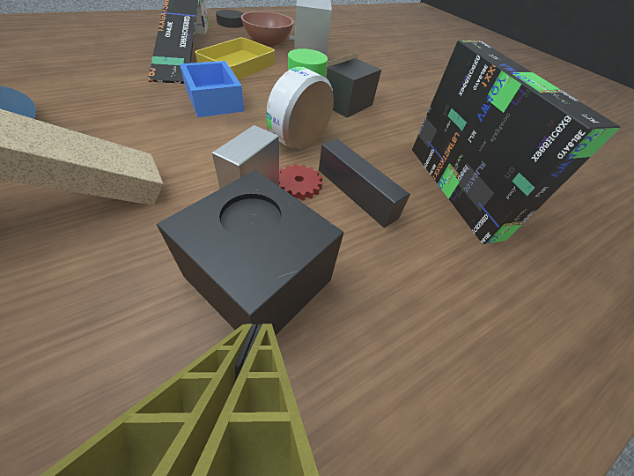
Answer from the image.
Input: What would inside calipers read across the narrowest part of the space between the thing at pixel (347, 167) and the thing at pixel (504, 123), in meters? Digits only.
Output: 0.07
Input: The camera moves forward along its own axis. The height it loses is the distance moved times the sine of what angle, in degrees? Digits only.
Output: 51
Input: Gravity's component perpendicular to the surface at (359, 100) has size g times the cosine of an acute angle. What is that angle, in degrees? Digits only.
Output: 90
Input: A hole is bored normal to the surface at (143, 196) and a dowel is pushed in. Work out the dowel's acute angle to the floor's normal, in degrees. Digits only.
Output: 90
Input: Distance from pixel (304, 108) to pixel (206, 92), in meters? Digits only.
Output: 0.15
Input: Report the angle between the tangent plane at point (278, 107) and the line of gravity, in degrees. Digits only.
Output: 24
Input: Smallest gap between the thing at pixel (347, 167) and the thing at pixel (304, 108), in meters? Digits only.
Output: 0.04
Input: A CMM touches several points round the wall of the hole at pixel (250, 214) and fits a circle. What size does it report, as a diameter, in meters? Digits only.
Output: 0.04
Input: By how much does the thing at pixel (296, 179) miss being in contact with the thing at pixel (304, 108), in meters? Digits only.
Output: 0.02
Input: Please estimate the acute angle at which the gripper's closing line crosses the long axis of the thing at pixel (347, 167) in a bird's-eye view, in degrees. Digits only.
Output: 52
